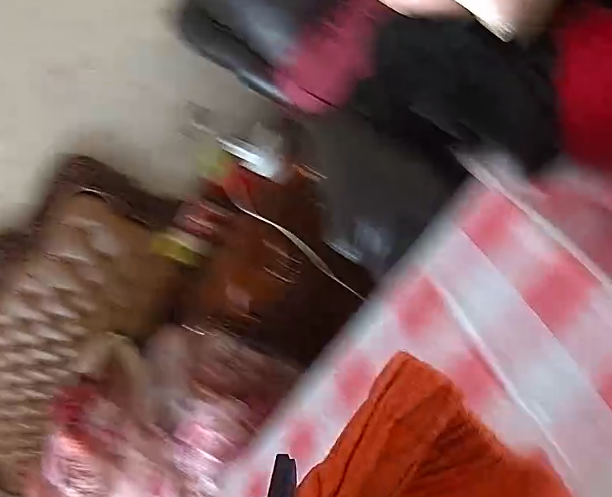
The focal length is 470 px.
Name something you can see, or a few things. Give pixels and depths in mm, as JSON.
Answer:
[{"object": "checked table", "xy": [571, 338], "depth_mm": 302}, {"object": "pants", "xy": [396, 452], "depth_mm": 98}]

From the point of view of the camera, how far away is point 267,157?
1178 millimetres

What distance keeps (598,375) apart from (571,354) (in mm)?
29

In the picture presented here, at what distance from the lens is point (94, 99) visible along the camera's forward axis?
130.8cm

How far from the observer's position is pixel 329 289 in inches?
47.83

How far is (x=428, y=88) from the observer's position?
0.620 metres

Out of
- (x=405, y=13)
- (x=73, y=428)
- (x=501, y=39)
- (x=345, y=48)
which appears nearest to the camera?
(x=501, y=39)

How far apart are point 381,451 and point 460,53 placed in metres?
0.596

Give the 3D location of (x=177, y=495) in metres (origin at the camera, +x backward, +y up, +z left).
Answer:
(-1.154, -0.676, 0.374)

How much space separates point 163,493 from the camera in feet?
4.109

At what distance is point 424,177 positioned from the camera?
2.077 ft

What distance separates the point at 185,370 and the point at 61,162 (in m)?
0.815

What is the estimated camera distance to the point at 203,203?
4.395 feet

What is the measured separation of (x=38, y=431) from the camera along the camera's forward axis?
1.891 meters

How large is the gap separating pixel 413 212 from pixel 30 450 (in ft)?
7.523

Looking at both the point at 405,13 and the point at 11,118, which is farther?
the point at 11,118

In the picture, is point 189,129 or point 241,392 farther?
point 189,129

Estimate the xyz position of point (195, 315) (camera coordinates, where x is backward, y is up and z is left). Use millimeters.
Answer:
(-1256, -175, 302)
